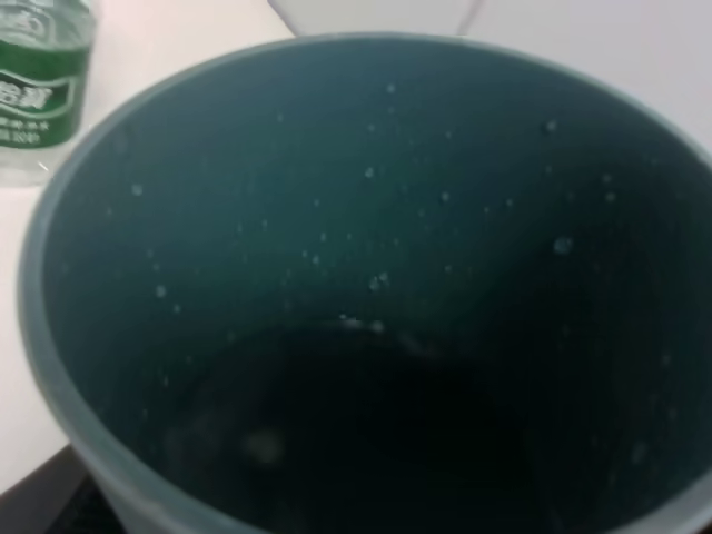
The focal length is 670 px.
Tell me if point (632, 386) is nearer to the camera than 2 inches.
nope
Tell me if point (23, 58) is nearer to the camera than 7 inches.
nope
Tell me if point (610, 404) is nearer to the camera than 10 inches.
yep
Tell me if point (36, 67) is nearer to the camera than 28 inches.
yep
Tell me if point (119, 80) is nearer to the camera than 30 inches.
yep
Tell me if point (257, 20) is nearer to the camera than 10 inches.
nope
